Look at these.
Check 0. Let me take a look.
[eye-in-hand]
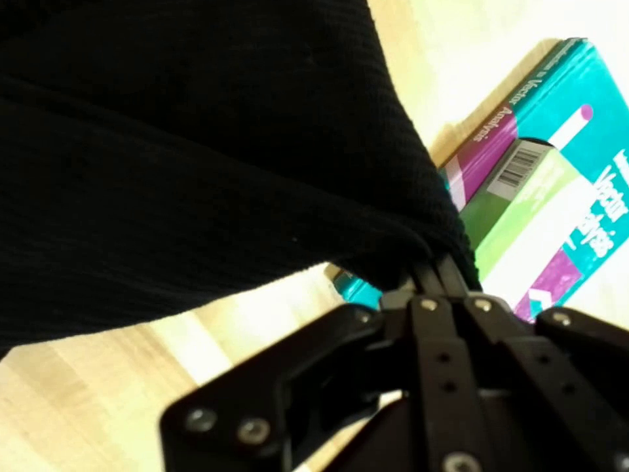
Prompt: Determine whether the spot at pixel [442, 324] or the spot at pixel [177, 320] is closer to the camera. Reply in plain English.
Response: The spot at pixel [442, 324] is nearer the lens.

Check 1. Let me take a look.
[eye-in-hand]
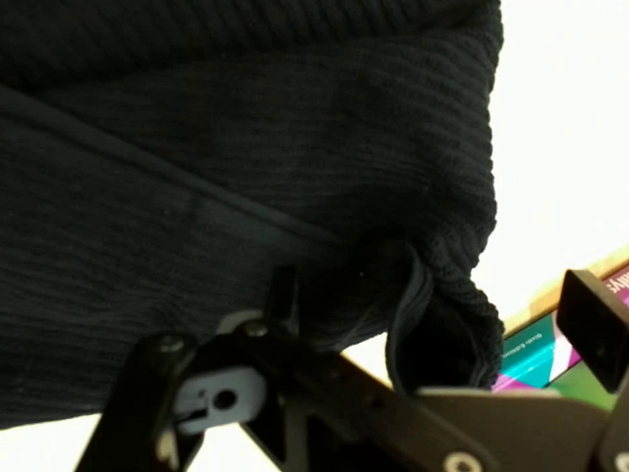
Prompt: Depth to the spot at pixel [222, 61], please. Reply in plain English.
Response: Approximately 6.9 inches.

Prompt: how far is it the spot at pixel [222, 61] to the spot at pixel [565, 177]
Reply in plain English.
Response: Approximately 6.9 inches.

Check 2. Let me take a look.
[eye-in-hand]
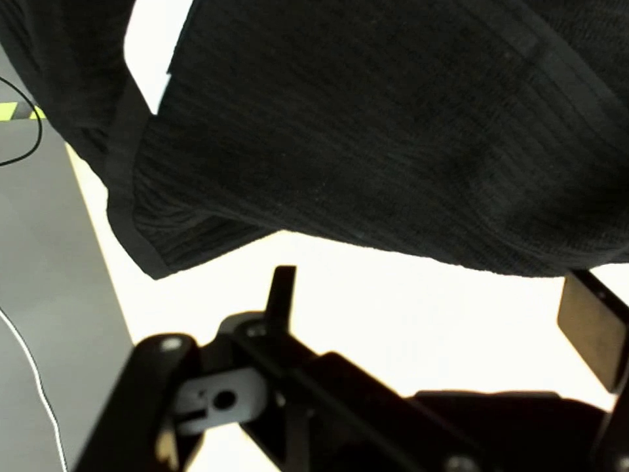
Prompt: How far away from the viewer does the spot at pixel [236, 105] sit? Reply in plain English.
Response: I'd say 8.1 inches.

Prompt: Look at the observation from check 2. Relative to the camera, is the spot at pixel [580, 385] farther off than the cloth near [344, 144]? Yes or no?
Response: yes

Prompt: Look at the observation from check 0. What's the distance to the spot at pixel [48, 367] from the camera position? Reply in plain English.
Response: It's about 12.7 inches away.

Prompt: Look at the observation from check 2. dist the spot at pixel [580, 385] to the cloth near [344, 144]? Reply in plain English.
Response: About 8.8 inches, straight-line.

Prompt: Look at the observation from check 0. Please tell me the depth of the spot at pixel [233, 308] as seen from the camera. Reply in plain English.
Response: Roughly 13.6 inches.

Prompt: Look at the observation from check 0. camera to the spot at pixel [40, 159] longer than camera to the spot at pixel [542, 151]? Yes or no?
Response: no

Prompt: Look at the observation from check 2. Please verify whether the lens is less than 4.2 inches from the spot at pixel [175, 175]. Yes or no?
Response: no

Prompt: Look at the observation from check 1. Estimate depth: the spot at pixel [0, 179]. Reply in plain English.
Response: 7.3 inches or so.

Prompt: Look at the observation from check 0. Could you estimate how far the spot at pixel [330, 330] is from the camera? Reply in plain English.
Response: About 4.5 inches from the camera.

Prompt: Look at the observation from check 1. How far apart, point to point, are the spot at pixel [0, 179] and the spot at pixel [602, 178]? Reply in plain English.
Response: They're about 10.6 inches apart.

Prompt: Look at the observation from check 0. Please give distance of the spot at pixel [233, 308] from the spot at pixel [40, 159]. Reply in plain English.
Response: Looks like 6.3 inches.

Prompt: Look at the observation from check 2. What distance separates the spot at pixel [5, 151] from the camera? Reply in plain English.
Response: About 59.3 inches.

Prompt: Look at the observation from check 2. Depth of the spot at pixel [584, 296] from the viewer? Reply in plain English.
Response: 5.5 inches from the camera.

